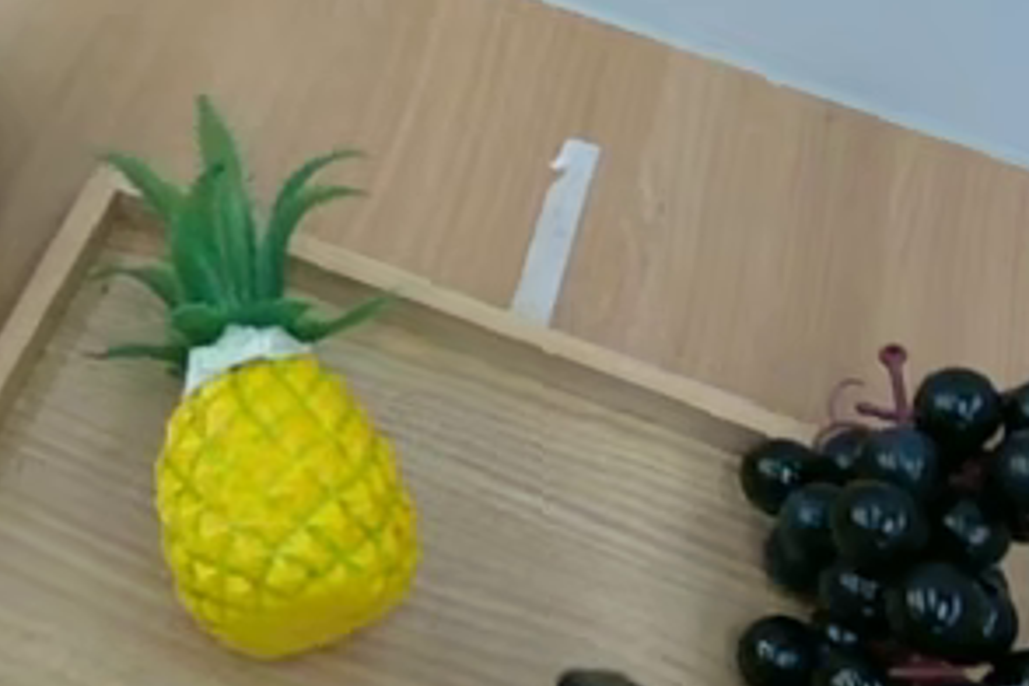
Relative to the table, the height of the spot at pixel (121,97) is 0.000 m.
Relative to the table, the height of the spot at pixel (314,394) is 0.063 m.
